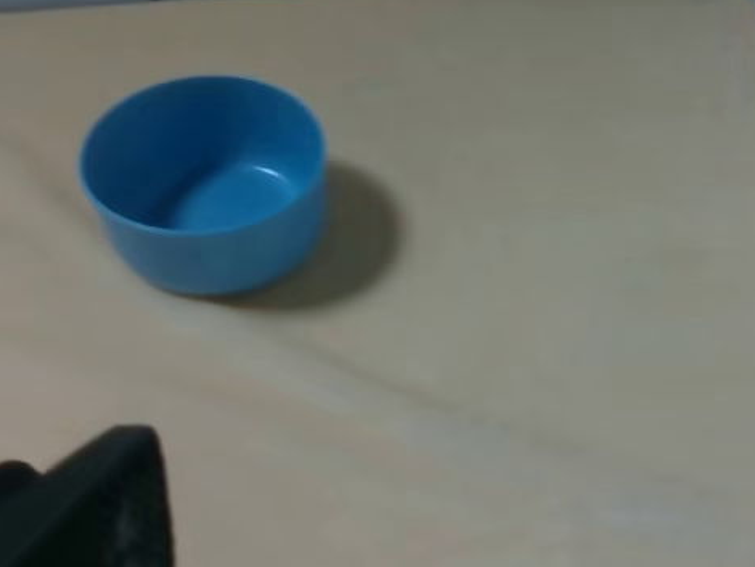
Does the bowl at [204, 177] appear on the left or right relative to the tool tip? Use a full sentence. In this image, the bowl at [204, 177] sits on the gripper's left.
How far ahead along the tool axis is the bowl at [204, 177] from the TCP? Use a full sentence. In the pointing direction, the distance still to close between the jaws and the bowl at [204, 177] is 40.8 cm.
